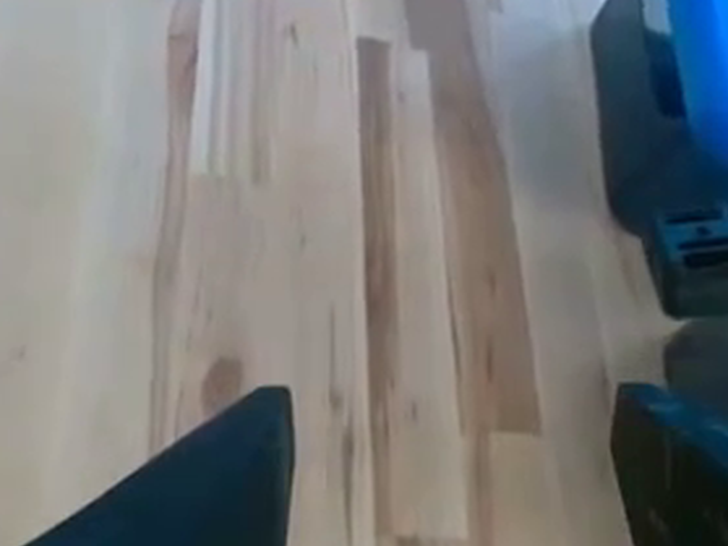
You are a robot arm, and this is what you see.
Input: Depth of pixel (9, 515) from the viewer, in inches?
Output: 12.1in
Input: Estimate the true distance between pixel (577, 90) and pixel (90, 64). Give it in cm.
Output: 29.2cm
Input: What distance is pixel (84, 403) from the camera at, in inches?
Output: 13.2in
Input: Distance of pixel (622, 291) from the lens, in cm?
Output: 46.1cm
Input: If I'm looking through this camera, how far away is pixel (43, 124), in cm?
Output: 38.7cm
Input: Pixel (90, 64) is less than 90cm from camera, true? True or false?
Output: true
